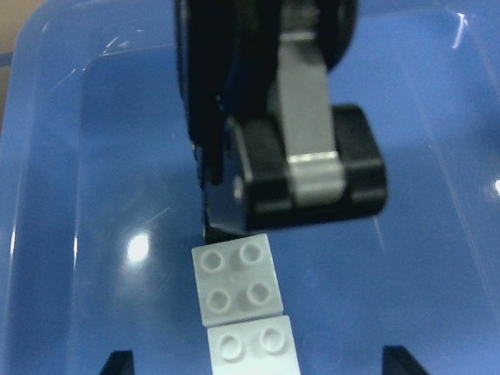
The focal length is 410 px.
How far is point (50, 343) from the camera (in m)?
0.173
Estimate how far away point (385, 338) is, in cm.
16.7
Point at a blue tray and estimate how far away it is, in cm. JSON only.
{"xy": [96, 179], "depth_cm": 20.8}
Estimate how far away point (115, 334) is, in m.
0.178
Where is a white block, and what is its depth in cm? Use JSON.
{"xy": [255, 369], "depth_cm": 14.9}
